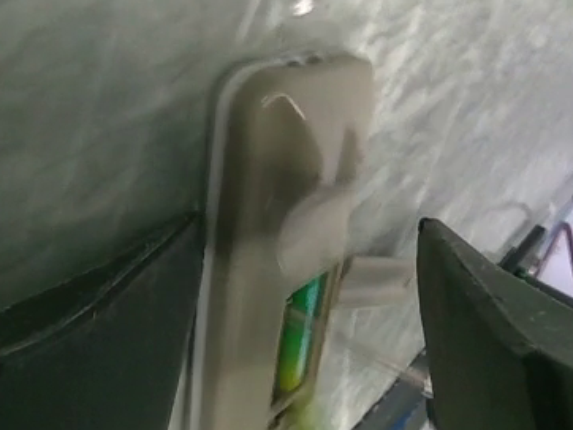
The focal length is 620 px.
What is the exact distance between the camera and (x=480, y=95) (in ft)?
0.95

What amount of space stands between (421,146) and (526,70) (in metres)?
0.12

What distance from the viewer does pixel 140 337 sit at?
110mm

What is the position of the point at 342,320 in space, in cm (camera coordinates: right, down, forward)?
(2.4, 4.5, 26.9)

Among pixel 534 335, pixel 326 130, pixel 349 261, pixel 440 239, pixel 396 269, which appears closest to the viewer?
pixel 534 335

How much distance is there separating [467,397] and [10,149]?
8.3 cm

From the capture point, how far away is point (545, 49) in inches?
13.85

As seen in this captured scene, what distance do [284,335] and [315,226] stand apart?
0.04 metres

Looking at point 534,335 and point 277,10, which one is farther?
point 277,10

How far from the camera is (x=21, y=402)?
7.0cm

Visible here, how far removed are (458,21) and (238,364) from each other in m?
0.15

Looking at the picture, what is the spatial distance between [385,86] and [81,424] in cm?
14.9

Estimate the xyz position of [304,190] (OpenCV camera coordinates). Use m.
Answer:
(0.005, -0.006, 0.154)

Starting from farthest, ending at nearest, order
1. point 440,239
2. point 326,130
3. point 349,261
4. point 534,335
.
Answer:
1. point 349,261
2. point 326,130
3. point 440,239
4. point 534,335

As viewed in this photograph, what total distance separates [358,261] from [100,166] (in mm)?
144

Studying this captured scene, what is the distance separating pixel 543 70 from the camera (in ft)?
1.21

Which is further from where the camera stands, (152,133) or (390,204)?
(390,204)

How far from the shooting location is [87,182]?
4.79 inches

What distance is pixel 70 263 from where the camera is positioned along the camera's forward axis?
0.420ft

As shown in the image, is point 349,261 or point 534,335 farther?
point 349,261

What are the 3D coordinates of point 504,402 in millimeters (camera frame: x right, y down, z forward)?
(26, 22, 74)

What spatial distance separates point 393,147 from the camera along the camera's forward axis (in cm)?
23.3

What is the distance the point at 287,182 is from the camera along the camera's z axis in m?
0.15
